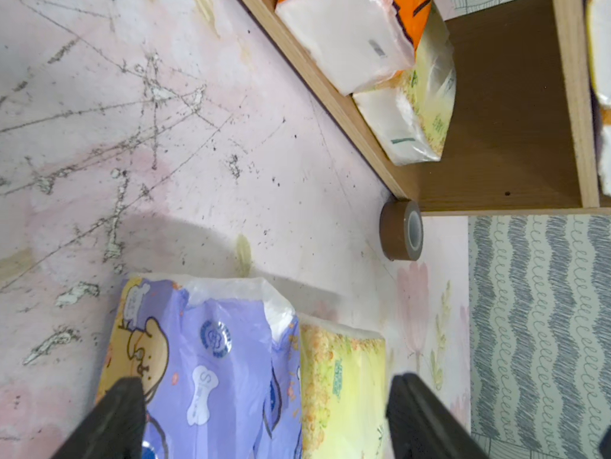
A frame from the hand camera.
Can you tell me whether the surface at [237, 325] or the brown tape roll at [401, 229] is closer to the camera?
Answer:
surface at [237, 325]
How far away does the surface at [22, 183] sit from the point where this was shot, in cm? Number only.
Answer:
14.3
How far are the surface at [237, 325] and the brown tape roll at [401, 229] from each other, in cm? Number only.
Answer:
26.1
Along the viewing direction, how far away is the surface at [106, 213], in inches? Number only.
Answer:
6.8
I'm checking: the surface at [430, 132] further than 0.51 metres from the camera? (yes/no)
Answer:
no
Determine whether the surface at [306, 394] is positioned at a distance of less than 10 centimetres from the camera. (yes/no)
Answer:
no
